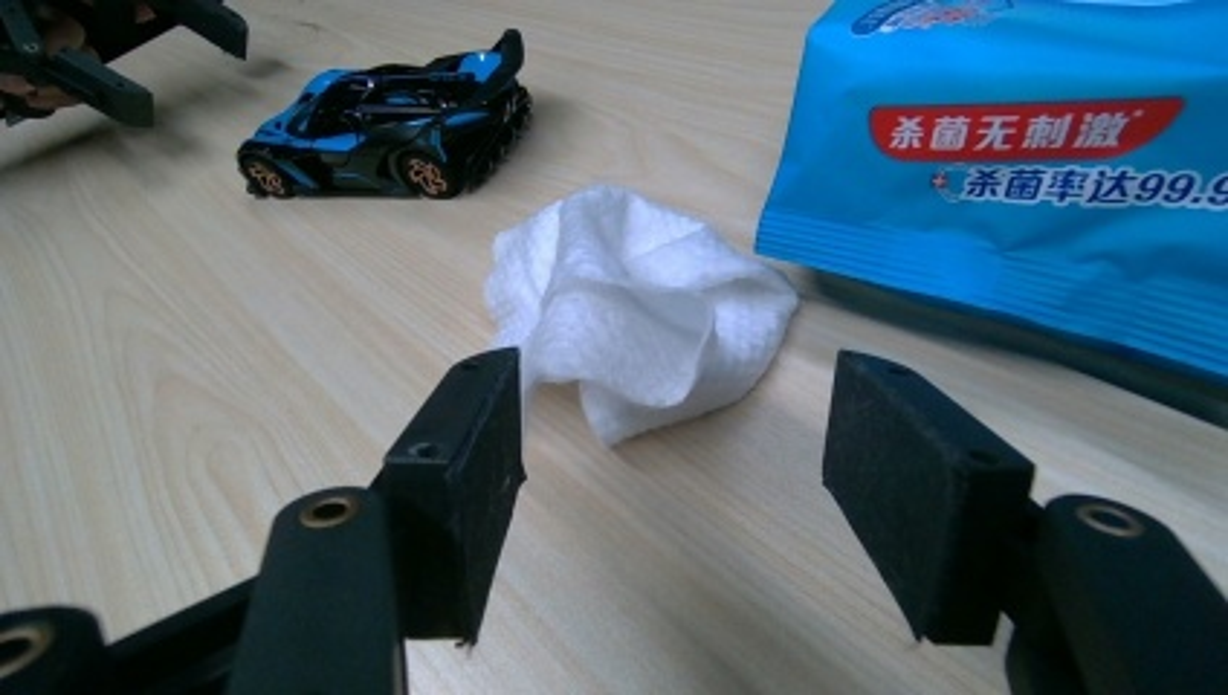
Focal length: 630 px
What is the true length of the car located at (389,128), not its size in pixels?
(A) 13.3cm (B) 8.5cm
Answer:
A
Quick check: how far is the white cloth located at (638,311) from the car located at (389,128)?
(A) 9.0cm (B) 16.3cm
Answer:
B
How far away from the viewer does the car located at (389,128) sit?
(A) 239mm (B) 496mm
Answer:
A
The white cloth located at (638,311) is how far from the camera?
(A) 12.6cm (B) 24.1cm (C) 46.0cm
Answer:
A
